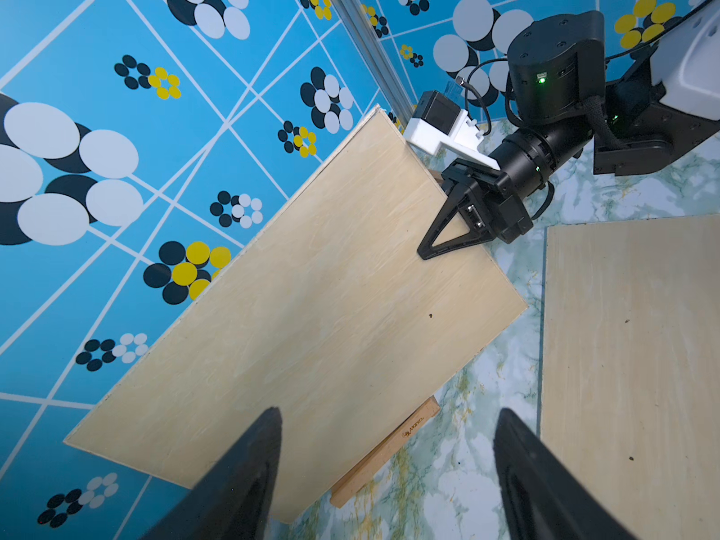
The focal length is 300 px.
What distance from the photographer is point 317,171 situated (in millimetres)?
280

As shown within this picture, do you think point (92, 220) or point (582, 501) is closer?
point (582, 501)

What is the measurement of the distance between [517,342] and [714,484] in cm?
21.1

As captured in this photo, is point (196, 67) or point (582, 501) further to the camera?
point (196, 67)

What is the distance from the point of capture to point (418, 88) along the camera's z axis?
0.71m

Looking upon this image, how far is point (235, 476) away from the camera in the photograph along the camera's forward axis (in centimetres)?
7.3

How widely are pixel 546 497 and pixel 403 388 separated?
0.35 meters

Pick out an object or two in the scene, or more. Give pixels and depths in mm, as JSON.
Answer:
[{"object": "wooden easel bar", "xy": [385, 451], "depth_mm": 458}]

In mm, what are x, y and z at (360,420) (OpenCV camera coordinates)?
(4, 187, 415)

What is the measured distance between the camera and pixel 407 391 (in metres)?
0.41

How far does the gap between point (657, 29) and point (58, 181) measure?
34.43 inches

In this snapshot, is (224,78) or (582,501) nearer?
(582,501)

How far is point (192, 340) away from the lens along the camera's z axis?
1.080 feet

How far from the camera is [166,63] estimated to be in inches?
16.32

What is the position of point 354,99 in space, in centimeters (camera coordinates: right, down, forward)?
(-1.0, -36.4, 67.0)

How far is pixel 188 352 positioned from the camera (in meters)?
0.33

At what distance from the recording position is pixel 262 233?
293mm

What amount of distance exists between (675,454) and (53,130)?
0.74 meters
